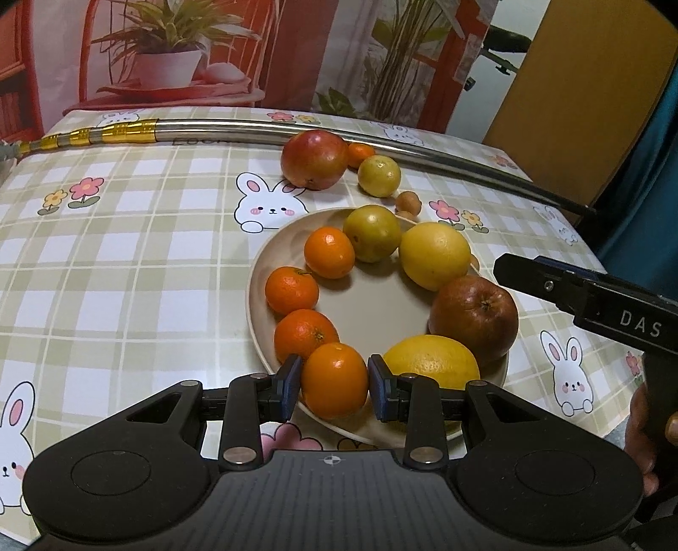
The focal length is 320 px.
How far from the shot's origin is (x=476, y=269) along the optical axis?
0.850ft

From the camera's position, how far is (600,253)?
566mm

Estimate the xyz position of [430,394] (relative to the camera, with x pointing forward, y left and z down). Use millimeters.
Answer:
(88, -30, 33)

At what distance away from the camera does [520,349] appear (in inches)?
9.84

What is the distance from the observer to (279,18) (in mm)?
451

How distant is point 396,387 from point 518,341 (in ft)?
0.68

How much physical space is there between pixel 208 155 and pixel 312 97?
1.403 ft

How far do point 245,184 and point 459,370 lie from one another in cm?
26.0

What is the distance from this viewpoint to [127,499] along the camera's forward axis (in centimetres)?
4.0

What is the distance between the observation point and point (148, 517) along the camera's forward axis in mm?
37

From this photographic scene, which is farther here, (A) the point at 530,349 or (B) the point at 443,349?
(A) the point at 530,349

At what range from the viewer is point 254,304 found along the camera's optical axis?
19.1cm

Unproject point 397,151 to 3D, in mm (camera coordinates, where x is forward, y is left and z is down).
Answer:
(387, -86, -179)

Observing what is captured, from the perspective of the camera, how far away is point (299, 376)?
136 mm

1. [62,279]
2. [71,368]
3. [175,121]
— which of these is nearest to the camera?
[71,368]

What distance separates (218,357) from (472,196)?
389 millimetres

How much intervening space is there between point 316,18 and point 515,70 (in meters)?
0.69

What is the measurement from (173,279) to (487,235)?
1.119 ft

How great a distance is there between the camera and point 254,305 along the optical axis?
0.621 ft

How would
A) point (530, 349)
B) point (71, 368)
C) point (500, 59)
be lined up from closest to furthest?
point (71, 368), point (530, 349), point (500, 59)

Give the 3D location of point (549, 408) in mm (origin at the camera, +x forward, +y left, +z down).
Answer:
(216, -193, 108)

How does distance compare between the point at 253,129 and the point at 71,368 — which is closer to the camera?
the point at 71,368

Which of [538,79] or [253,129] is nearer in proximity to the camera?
[253,129]
